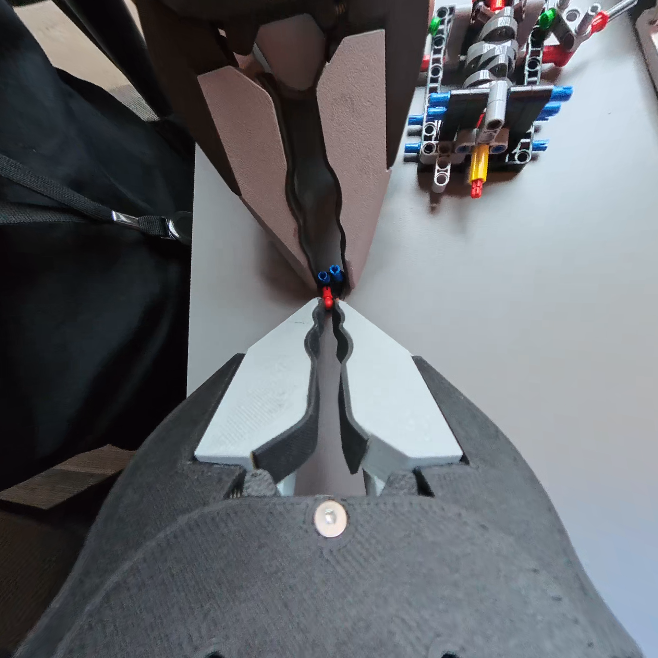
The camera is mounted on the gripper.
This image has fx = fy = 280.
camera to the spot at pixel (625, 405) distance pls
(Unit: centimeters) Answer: 13.6 cm
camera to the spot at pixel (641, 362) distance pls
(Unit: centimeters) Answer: 13.5 cm
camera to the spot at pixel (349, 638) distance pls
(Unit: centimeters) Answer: 3.8 cm
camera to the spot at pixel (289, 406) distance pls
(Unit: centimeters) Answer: 7.6 cm
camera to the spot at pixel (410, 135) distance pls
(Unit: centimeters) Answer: 16.3 cm
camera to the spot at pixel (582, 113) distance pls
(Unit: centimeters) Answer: 14.6 cm
